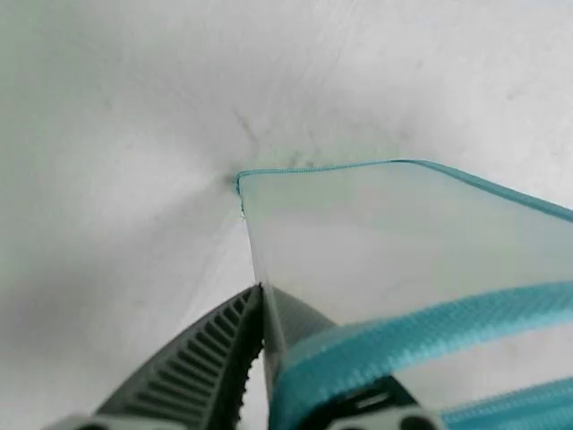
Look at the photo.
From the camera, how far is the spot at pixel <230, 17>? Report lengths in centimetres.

27.9

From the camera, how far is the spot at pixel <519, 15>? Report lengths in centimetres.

28.9

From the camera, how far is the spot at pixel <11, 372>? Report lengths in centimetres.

27.4

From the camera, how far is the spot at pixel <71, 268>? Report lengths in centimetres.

27.5

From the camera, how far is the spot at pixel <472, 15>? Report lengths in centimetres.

28.7

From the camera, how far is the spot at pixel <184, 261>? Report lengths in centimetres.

27.9

